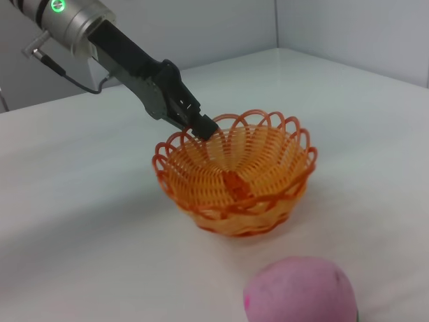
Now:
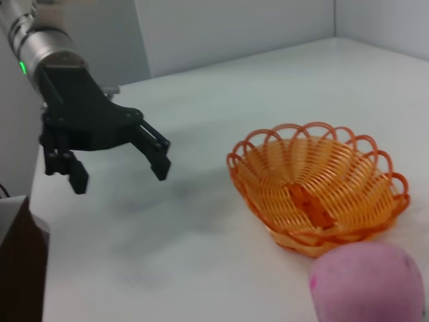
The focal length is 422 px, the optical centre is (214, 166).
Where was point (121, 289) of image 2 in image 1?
[51, 318]
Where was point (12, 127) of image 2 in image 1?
out of view
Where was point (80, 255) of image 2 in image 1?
[9, 282]
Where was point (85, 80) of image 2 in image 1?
moved
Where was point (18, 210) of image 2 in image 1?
out of view
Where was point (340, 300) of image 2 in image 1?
[272, 319]
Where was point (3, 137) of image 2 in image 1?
out of view
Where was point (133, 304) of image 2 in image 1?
out of view
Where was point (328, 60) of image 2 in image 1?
[272, 70]
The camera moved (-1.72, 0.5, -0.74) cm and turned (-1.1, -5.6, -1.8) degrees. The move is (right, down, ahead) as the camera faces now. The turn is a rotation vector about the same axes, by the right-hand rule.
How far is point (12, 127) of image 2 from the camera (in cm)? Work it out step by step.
In image 1: out of view, so can't triangulate
Depth ≈ 107.3 cm
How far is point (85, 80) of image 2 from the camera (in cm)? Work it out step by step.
In image 1: it moved, so can't triangulate
Depth ≈ 40.7 cm
